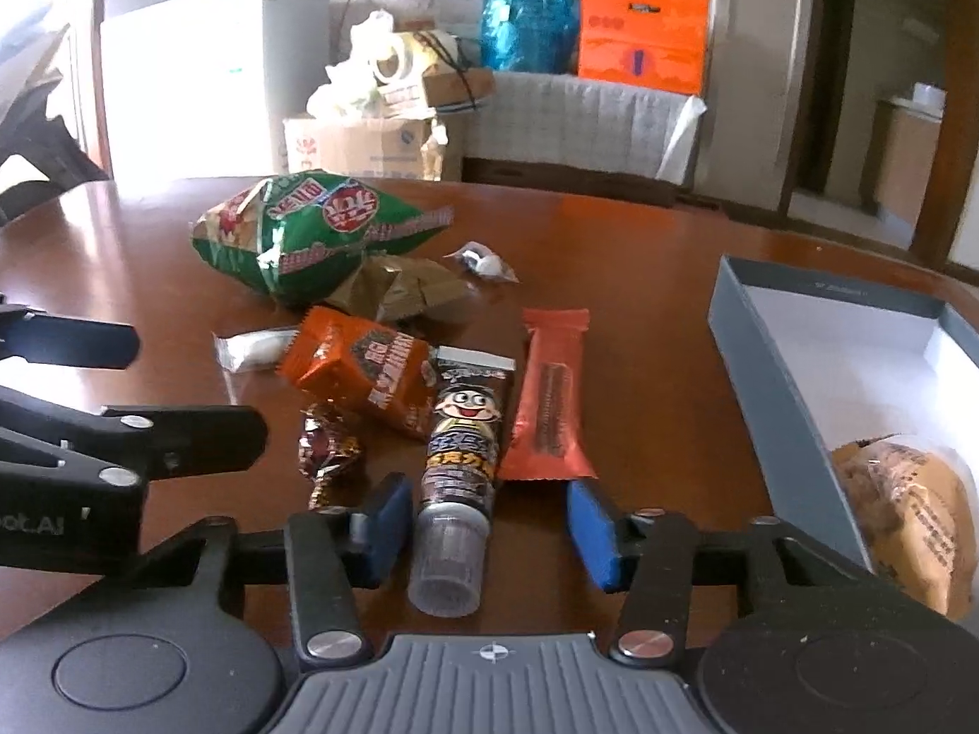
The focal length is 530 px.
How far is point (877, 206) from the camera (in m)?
2.609
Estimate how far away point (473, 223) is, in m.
0.401
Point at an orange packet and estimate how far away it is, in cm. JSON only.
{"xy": [358, 364], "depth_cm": 19.9}
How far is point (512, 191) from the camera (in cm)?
48.2
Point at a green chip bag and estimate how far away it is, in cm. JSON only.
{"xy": [291, 237], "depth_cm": 24.2}
